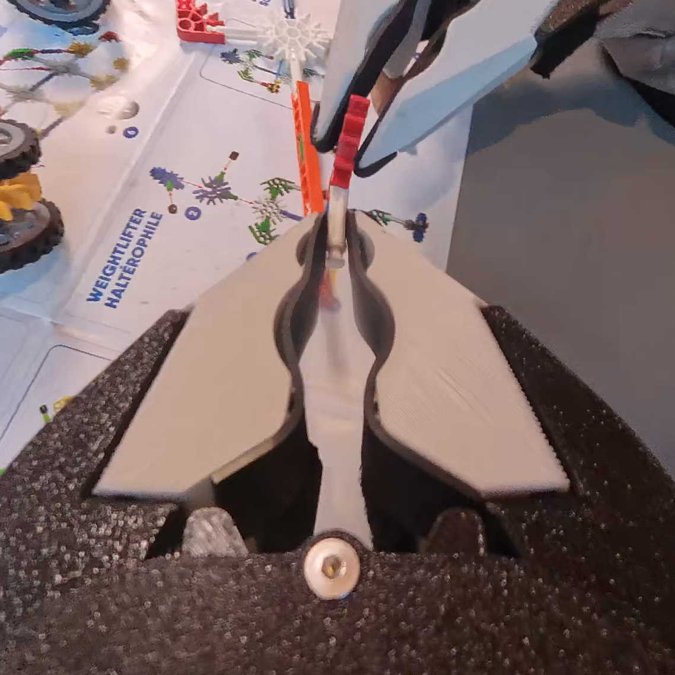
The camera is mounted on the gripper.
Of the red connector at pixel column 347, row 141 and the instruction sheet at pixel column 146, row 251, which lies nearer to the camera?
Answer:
red connector
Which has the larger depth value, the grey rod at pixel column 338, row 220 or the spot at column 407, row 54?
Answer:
spot at column 407, row 54
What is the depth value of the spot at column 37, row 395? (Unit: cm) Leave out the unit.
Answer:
17.3
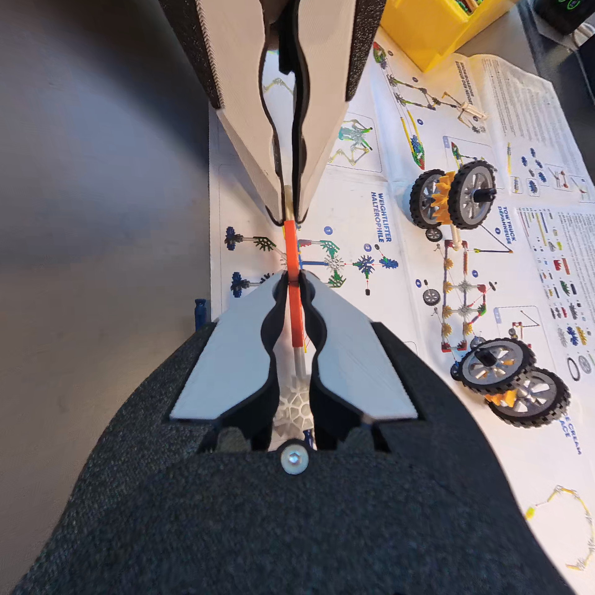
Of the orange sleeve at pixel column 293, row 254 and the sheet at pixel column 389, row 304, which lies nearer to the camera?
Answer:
orange sleeve
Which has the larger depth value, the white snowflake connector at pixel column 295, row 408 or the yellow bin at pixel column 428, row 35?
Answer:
yellow bin
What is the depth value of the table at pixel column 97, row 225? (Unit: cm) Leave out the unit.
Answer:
14.1
